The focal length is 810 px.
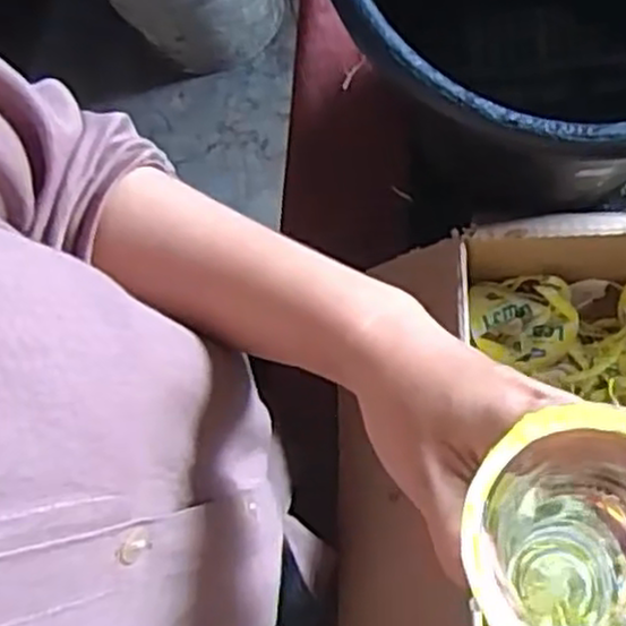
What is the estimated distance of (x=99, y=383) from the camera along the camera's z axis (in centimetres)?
26.7

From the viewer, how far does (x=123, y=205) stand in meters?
0.353

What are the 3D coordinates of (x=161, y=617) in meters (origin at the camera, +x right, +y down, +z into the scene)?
(-0.048, 0.100, 0.290)

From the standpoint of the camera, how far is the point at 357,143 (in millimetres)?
622

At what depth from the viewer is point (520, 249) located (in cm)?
46.9

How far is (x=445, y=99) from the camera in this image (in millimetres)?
383

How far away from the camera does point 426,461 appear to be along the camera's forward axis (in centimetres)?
26.1

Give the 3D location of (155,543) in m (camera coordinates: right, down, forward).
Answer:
(-0.050, 0.076, 0.288)

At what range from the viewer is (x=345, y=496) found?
49.3cm

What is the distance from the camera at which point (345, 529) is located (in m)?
0.487

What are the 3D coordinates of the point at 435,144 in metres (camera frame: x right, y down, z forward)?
(0.092, -0.126, 0.586)

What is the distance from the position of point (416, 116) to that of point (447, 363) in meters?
0.353

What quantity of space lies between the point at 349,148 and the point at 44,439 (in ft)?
1.385

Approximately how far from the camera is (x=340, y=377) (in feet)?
1.031
